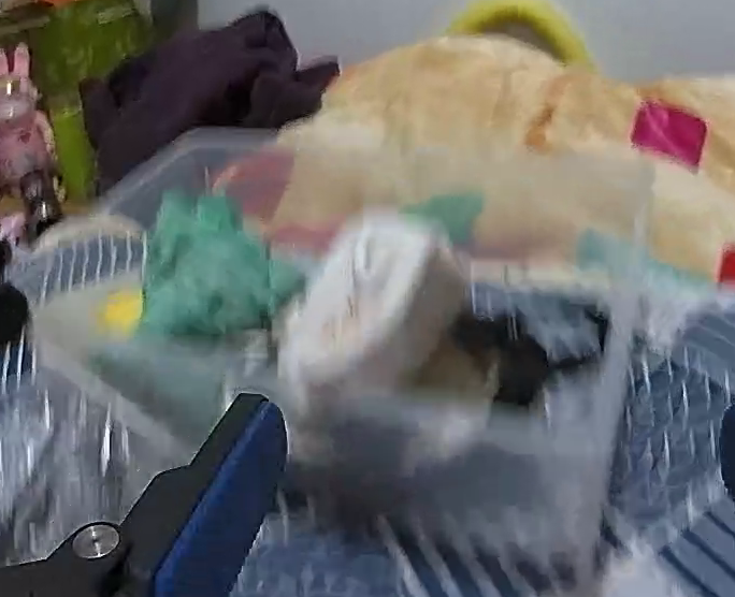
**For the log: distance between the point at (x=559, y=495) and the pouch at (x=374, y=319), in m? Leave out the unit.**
0.075

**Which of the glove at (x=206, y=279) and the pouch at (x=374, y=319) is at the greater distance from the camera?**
glove

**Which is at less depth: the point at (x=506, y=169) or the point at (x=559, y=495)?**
point at (x=559, y=495)

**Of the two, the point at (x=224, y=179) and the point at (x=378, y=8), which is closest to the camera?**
point at (x=224, y=179)

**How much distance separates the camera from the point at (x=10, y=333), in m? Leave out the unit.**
0.156

